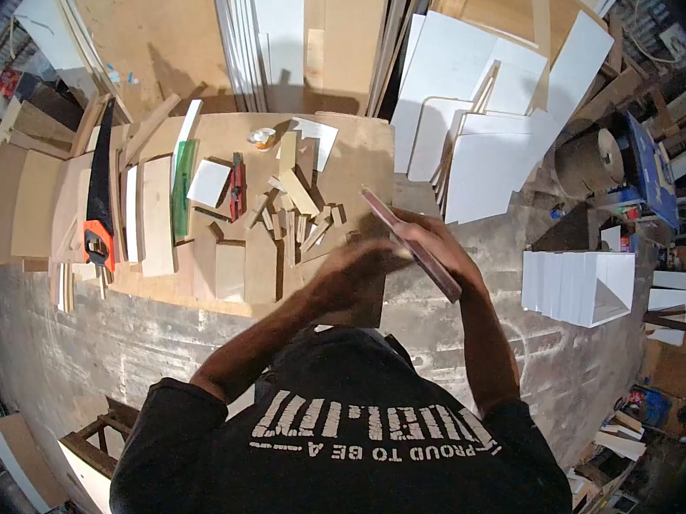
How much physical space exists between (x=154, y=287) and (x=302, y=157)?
533mm

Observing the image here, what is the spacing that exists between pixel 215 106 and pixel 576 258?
1979 millimetres

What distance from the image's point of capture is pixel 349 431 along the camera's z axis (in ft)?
0.711

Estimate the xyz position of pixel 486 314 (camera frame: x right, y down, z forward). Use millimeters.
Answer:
(207, 84, 341)

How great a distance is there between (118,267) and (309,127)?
661 millimetres

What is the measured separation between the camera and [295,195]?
611 mm

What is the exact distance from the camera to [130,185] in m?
0.538

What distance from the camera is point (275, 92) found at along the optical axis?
1094 millimetres

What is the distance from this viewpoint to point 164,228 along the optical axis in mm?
565

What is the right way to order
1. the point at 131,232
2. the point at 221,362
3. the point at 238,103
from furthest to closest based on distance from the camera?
the point at 238,103, the point at 131,232, the point at 221,362

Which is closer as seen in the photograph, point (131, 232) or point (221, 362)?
point (221, 362)

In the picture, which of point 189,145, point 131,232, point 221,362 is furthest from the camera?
point 189,145

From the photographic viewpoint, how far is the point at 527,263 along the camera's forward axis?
4.631 feet

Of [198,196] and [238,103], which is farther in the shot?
[238,103]

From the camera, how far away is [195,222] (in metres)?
0.602

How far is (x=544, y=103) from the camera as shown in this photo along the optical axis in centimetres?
92.0

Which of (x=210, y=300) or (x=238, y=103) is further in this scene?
(x=238, y=103)

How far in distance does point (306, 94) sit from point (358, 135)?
2.242 ft

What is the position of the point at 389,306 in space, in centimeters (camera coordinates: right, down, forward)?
(25.9, 27.6, 147.6)

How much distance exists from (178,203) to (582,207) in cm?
259.3

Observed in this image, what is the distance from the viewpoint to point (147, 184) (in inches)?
21.94

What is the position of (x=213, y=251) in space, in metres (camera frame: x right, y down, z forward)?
(-0.313, -0.013, 0.596)

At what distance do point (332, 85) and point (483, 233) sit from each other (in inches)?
47.02
